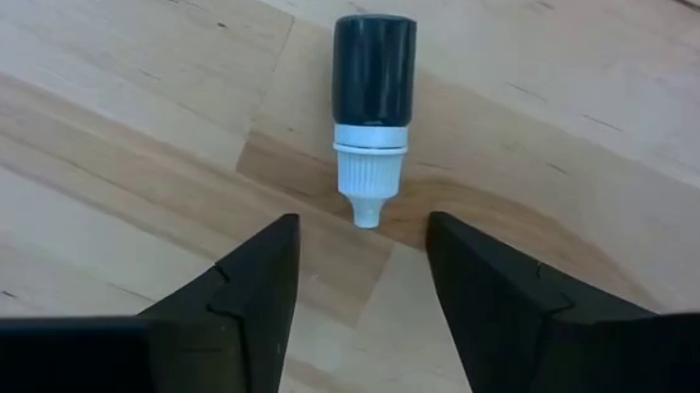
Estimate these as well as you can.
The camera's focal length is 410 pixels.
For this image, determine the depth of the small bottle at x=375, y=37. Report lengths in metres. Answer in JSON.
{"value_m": 0.083}

